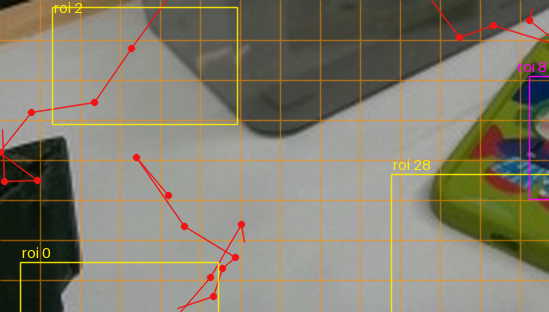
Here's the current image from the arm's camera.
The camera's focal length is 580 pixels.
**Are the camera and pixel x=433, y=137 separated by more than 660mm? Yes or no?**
No

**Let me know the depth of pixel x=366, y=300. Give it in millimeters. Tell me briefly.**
Pixel x=366, y=300 sits about 218mm away.

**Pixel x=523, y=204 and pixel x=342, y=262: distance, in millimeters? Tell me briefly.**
~77mm

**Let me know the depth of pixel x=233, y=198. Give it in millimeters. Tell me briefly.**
It's roughly 264mm from the lens.

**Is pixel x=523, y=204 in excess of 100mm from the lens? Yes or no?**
Yes

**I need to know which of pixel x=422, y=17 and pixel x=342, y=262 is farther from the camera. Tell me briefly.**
Pixel x=422, y=17 is further.

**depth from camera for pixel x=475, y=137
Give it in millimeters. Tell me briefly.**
259mm or so.

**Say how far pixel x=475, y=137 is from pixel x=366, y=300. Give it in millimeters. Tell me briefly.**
It's about 94mm.

